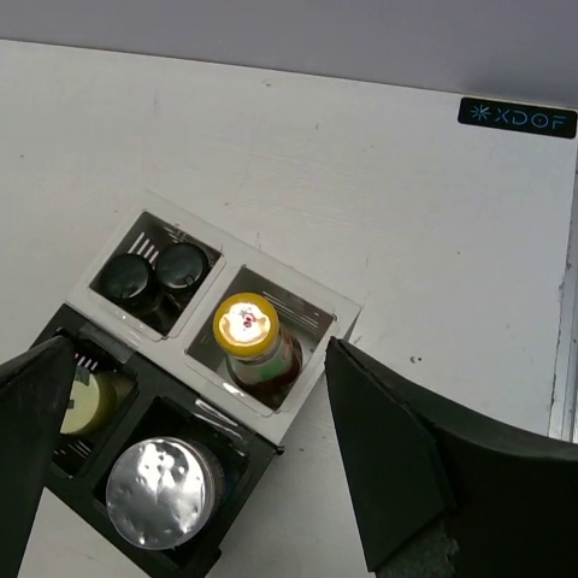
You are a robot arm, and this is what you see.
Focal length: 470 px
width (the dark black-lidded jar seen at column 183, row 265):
3.8 cm.
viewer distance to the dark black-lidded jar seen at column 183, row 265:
34.5 cm.
